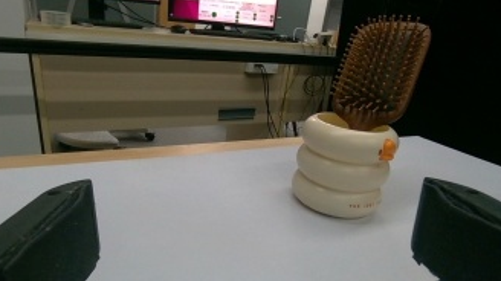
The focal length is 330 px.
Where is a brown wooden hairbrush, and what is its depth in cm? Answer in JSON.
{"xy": [388, 45], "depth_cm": 35.9}
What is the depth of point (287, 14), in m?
2.987
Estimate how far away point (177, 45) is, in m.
1.410
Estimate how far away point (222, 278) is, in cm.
26.5
